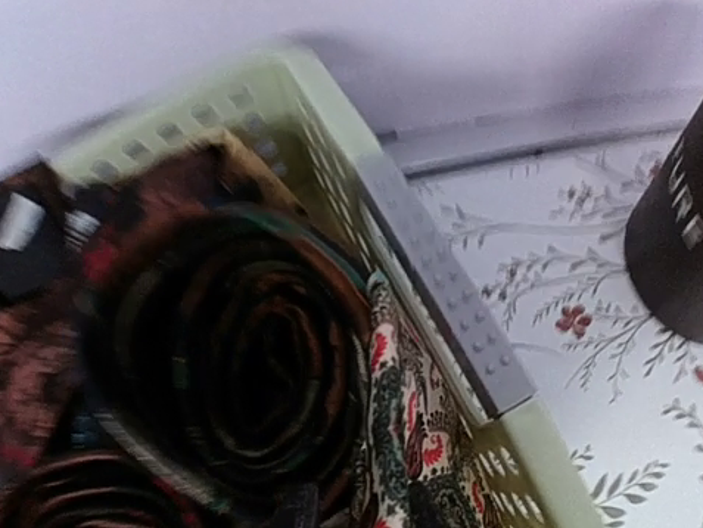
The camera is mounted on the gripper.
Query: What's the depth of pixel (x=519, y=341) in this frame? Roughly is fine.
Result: 20 centimetres
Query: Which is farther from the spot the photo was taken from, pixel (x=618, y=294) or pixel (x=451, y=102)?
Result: Pixel (x=451, y=102)
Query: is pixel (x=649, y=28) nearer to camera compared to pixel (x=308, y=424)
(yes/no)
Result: No
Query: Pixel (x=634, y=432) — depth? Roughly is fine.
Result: 17 centimetres
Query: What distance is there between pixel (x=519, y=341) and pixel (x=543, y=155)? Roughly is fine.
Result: 9 centimetres
